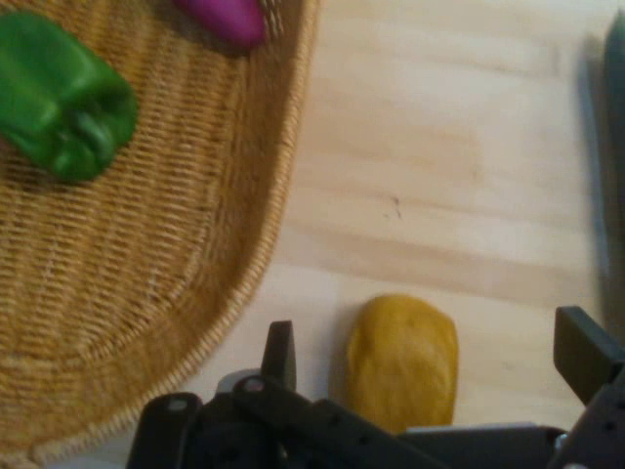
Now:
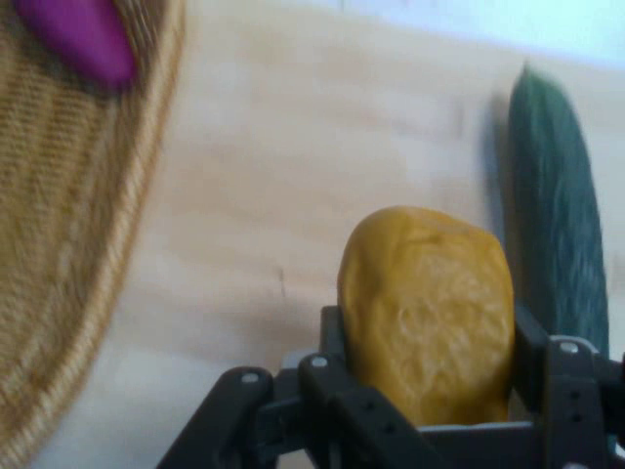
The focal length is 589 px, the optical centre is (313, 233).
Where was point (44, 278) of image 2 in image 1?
[196, 208]
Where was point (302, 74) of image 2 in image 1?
[406, 22]
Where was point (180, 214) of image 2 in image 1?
[304, 152]
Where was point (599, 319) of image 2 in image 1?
out of view
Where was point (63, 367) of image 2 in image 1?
[246, 269]
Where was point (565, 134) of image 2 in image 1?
out of view
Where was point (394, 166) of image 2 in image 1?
[494, 104]
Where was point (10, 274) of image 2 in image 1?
[167, 204]
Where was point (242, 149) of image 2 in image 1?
[355, 92]
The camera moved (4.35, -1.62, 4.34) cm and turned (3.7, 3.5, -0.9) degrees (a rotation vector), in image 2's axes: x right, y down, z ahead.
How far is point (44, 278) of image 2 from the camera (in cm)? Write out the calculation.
Same point in image 1: (196, 208)
Lens distortion: small
Corrected for the turn = (196, 208) rotated by (-3.7, -3.5, 0.9) degrees = (158, 244)
Parallax in x = 158 - 44 = 114 px
Pixels from centre = 158 - 313 = -155 px
Depth = (focal length × move right - pixels from centre × move ahead) / parallax = (589 × 4.35 - (-155) × 4.34) / 114 = (2562.15 - (-672.7)) / 114 = 3234.85 / 114 = 28.4 cm
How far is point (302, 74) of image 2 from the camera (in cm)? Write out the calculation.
Same point in image 1: (406, 22)
Lens distortion: small
Corrected for the turn = (406, 22) rotated by (-3.7, -3.5, 0.9) degrees = (371, 67)
Parallax in x = 371 - 302 = 69 px
Pixels from centre = 371 - 313 = 58 px
Depth = (focal length × move right - pixels from centre × move ahead) / parallax = (589 × 4.35 - 58 × 4.34) / 69 = (2562.15 - 251.72) / 69 = 2310.43 / 69 = 33.5 cm
